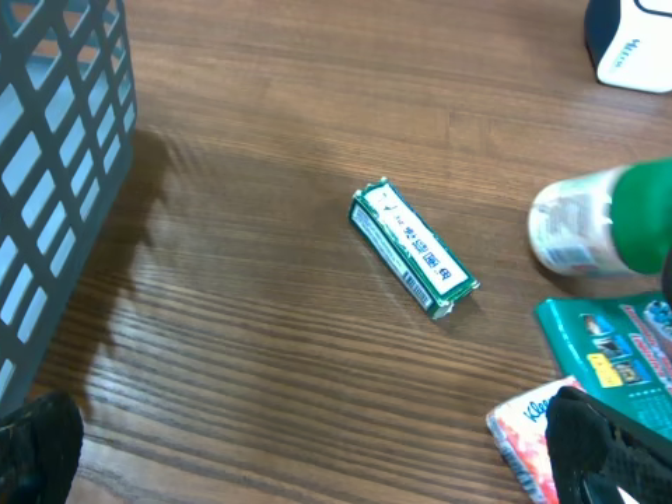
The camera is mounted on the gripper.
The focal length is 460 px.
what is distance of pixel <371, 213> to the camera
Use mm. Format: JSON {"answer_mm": 301}
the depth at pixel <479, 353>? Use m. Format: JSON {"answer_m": 0.288}
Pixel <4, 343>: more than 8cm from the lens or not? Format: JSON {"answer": true}
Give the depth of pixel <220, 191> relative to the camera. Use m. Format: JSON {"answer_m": 0.330}
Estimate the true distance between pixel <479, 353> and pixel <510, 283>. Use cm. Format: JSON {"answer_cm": 6.2}
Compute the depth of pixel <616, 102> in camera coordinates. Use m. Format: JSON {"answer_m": 0.455}
